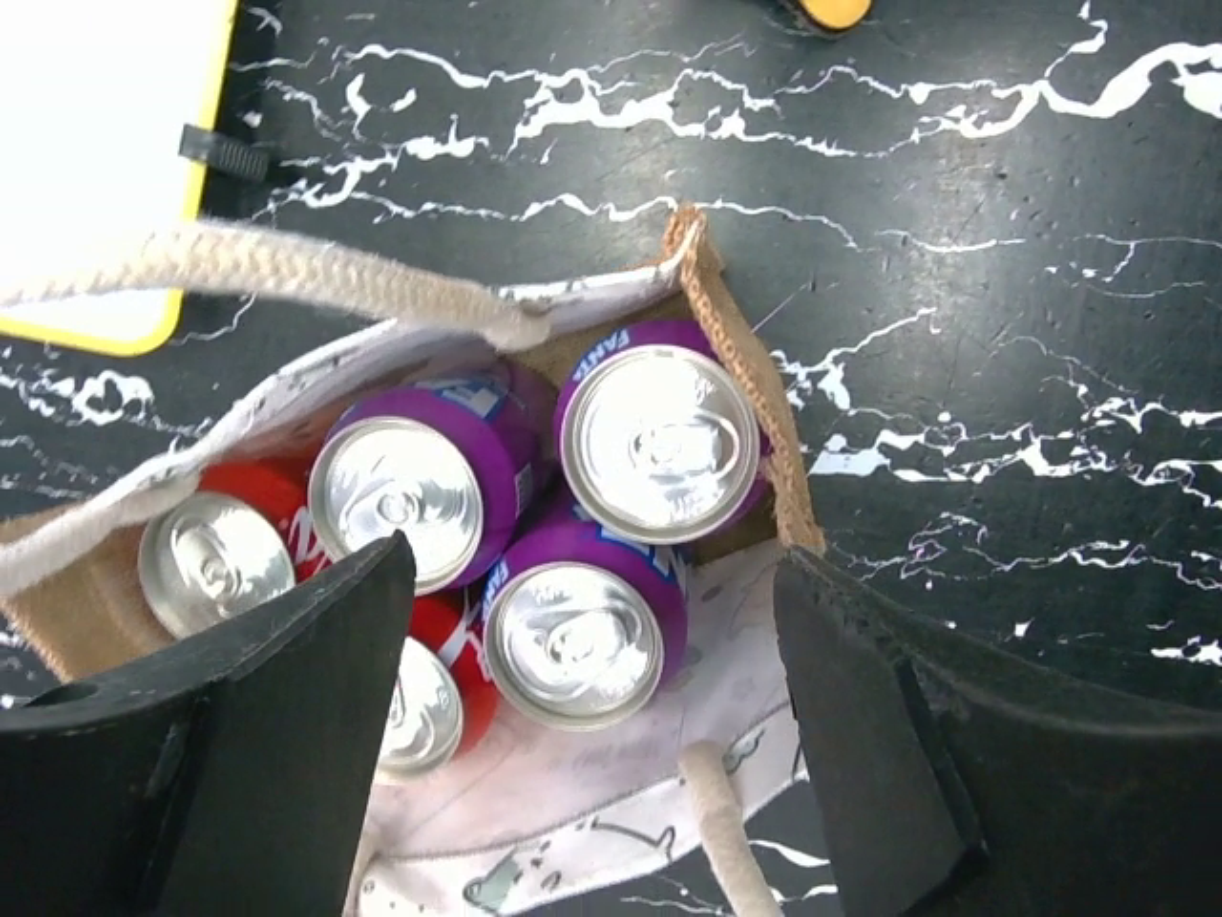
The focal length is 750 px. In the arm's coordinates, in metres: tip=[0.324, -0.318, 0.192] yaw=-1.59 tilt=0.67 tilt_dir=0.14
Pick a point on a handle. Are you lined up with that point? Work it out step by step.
Handle: at (205, 256)
Going straight down, the gripper lands at: (620, 485)
Offset right in the image ~ -0.049 m
Offset up in the image ~ 0.056 m
Image right, in the arm's axes = (cos(yaw), sin(yaw)) = (cos(-1.59), sin(-1.59)) = (-0.019, -1.000)
Image up, in the arm's axes = (-sin(yaw), cos(yaw)) = (1.000, -0.019)
Move = offset right * image right + offset up * image up = -0.049 * (-0.019, -1.000) + 0.056 * (1.000, -0.019) = (0.057, 0.048) m
Target = tip + move = (0.324, -0.318) + (0.057, 0.048) = (0.381, -0.270) m
Length of the move = sqrt(0.057**2 + 0.048**2) = 0.075 m
Lined up (within 0.02 m)? 0.075 >= 0.02, so no
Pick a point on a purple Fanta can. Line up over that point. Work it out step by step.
Purple Fanta can: at (659, 440)
Going straight down, the gripper lands at: (620, 485)
Offset right in the image ~ 0.012 m
Offset up in the image ~ 0.013 m
Image right, in the arm's axes = (cos(yaw), sin(yaw)) = (cos(-1.59), sin(-1.59)) = (-0.019, -1.000)
Image up, in the arm's axes = (-sin(yaw), cos(yaw)) = (1.000, -0.019)
Move = offset right * image right + offset up * image up = 0.012 * (-0.019, -1.000) + 0.013 * (1.000, -0.019) = (0.013, -0.012) m
Target = tip + move = (0.324, -0.318) + (0.013, -0.012) = (0.337, -0.330) m
Length of the move = sqrt(0.013**2 + (-0.012)**2) = 0.018 m
Already lined up (within 0.02 m)? 0.018 < 0.02, so yes
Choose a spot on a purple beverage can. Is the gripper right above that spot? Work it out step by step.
Purple beverage can: at (440, 459)
Going straight down, the gripper lands at: (620, 485)
Offset right in the image ~ -0.051 m
Offset up in the image ~ 0.006 m
Image right, in the arm's axes = (cos(yaw), sin(yaw)) = (cos(-1.59), sin(-1.59)) = (-0.019, -1.000)
Image up, in the arm's axes = (-sin(yaw), cos(yaw)) = (1.000, -0.019)
Move = offset right * image right + offset up * image up = -0.051 * (-0.019, -1.000) + 0.006 * (1.000, -0.019) = (0.007, 0.051) m
Target = tip + move = (0.324, -0.318) + (0.007, 0.051) = (0.331, -0.267) m
Length of the move = sqrt(0.007**2 + 0.051**2) = 0.051 m
Lined up (within 0.02 m)? 0.051 >= 0.02, so no
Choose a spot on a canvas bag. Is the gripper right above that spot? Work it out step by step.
Canvas bag: at (545, 816)
Going straight down, the gripper lands at: (620, 485)
Offset right in the image ~ -0.021 m
Offset up in the image ~ -0.102 m
Image right, in the arm's axes = (cos(yaw), sin(yaw)) = (cos(-1.59), sin(-1.59)) = (-0.019, -1.000)
Image up, in the arm's axes = (-sin(yaw), cos(yaw)) = (1.000, -0.019)
Move = offset right * image right + offset up * image up = -0.021 * (-0.019, -1.000) + (-0.102) * (1.000, -0.019) = (-0.102, 0.023) m
Target = tip + move = (0.324, -0.318) + (-0.102, 0.023) = (0.222, -0.295) m
Length of the move = sqrt((-0.102)**2 + 0.023**2) = 0.105 m
Lined up (within 0.02 m)? 0.105 >= 0.02, so no
